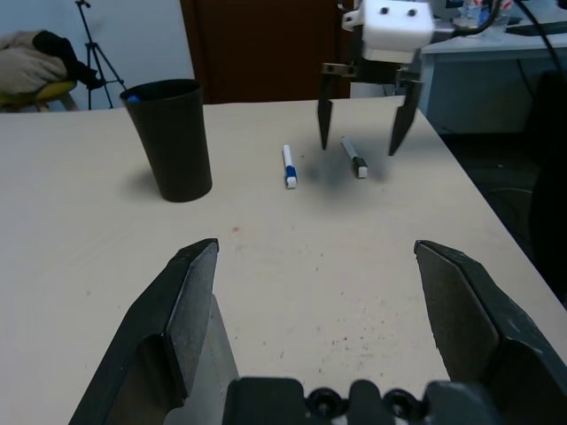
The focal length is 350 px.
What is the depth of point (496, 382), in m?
0.075
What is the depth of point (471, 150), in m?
1.671
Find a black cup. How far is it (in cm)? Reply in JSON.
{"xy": [164, 108], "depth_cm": 31.5}
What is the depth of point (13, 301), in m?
0.275
